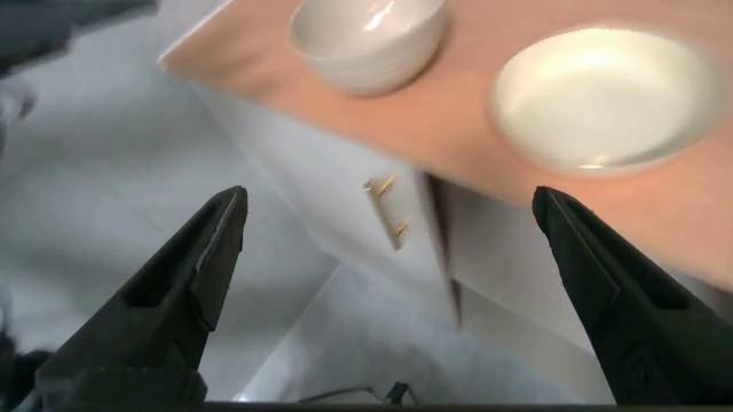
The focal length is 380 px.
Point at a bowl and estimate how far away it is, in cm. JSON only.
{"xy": [372, 61], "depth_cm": 30.7}
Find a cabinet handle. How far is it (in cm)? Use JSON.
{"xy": [375, 188], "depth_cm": 40.6}
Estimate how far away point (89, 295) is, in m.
0.633
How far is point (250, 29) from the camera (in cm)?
53.3
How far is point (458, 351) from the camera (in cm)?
93.3
